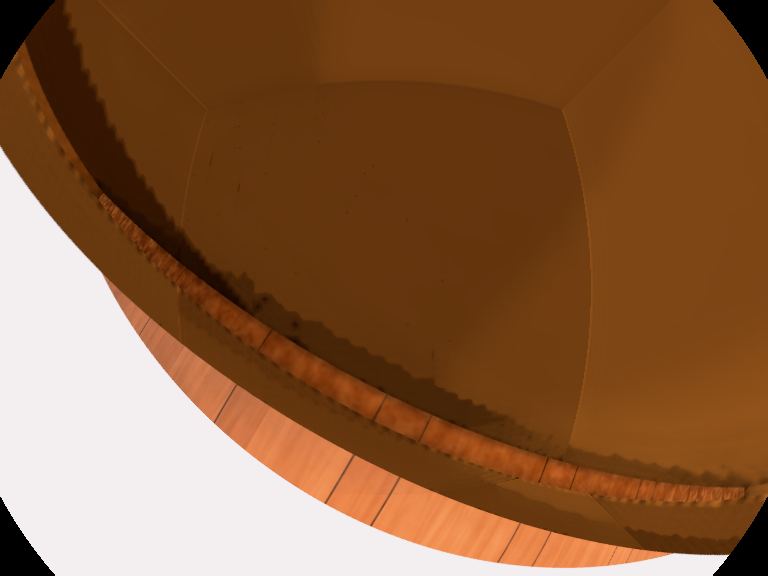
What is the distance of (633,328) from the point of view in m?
0.085

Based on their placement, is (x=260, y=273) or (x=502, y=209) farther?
(x=260, y=273)

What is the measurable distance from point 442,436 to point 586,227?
67.1cm

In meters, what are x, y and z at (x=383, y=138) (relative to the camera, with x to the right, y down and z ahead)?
(0.000, -0.053, 0.082)

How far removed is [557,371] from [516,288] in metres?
0.094

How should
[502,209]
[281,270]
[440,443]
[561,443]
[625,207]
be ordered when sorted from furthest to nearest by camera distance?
1. [440,443]
2. [561,443]
3. [281,270]
4. [502,209]
5. [625,207]

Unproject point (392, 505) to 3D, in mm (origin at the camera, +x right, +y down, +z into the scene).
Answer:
(21, 547, 504)

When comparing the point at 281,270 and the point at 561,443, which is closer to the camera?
the point at 281,270

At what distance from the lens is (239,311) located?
0.768 meters

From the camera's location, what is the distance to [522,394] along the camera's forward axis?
8.54 inches

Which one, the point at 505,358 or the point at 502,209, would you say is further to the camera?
the point at 505,358

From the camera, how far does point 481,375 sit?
223 millimetres

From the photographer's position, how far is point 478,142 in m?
0.068

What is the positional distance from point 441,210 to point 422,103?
43 mm

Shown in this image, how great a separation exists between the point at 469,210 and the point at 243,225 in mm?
195

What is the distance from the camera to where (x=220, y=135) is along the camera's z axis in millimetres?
116

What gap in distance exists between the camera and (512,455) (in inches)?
21.95

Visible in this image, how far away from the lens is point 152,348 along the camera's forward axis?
68.3 centimetres

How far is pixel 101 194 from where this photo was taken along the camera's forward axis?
126.6cm

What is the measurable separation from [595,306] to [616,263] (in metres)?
0.029

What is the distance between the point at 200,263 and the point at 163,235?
22.7 centimetres

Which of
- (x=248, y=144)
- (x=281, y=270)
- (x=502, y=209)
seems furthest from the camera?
(x=281, y=270)

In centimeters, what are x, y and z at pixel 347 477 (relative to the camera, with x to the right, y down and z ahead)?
(-9.2, 47.9, 54.2)
